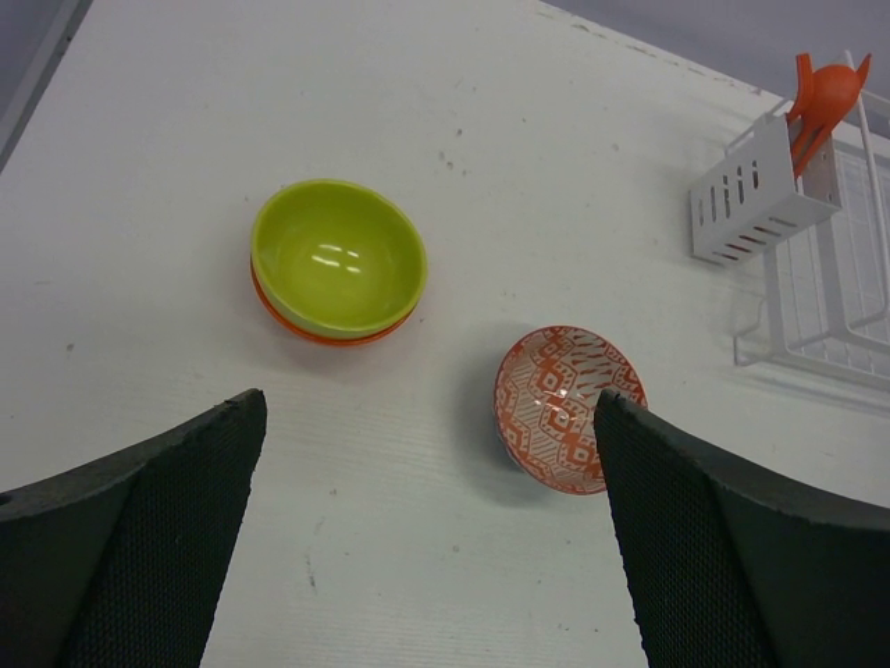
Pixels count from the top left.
The gripper must shift which way to line up with the lime-green bowl near (338, 258), left or right? -> left
how much left or right till im lined up with the orange-red patterned bowl near (554, 375)
Use centimetres. Use signs: + is right. -> +8.6
What forward advance puts the fingertips level with the lime-green bowl near (338, 258)? Use centimetres. -> 21.6
